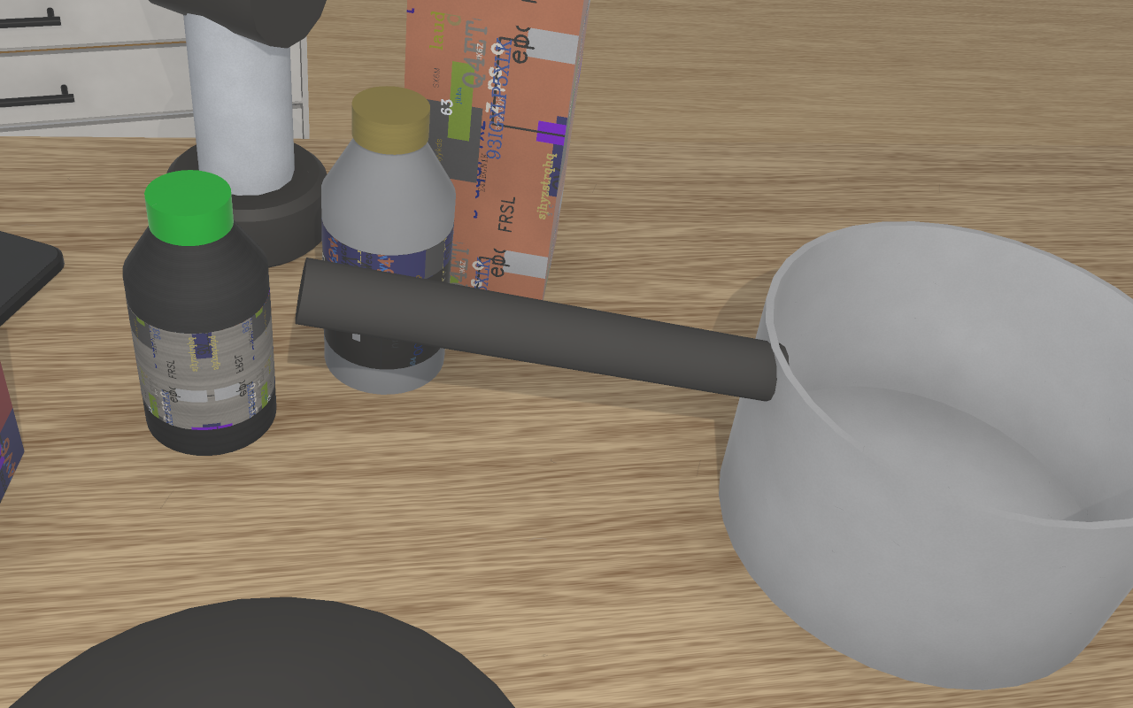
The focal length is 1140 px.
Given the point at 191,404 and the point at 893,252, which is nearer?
the point at 191,404

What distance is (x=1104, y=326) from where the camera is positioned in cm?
47.5

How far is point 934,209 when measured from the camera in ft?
2.24

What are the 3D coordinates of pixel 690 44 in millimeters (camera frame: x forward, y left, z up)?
(2419, -263, 655)

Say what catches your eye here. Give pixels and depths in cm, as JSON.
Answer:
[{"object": "bottle", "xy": [200, 319], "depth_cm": 42.0}]

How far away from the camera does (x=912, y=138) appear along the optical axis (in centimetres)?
222.5

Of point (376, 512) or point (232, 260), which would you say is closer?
point (232, 260)

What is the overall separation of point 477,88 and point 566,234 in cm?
14.6

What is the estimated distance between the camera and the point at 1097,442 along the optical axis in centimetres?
48.8

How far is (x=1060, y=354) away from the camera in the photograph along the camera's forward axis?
0.49 meters

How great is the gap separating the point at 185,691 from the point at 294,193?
259 mm

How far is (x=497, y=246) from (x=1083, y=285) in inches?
10.07

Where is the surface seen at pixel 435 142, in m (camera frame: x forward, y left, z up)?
(0.503, 0.057, 0.093)

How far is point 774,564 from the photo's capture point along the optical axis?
1.432 ft

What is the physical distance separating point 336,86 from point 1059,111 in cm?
148.6

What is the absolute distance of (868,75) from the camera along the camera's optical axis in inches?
94.97

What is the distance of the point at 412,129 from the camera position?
0.44 meters

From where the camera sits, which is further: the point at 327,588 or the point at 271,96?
the point at 271,96
